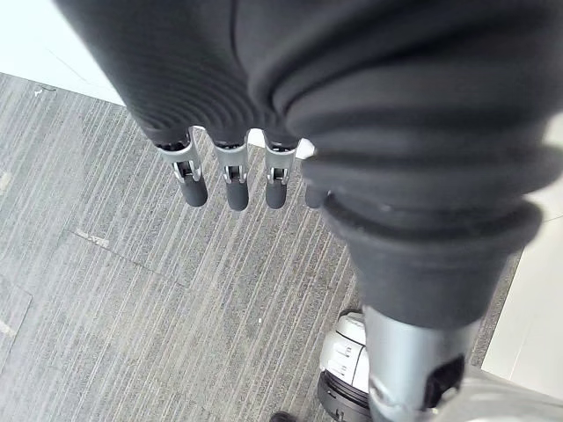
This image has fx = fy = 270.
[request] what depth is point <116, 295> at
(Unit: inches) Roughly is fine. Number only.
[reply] 24
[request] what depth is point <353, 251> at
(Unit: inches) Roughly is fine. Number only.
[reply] 3
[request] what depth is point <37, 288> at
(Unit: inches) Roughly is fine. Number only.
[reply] 26
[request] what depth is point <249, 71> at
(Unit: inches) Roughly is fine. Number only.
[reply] 3
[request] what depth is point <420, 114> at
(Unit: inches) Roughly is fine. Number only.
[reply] 2
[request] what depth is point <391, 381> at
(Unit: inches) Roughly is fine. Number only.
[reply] 4
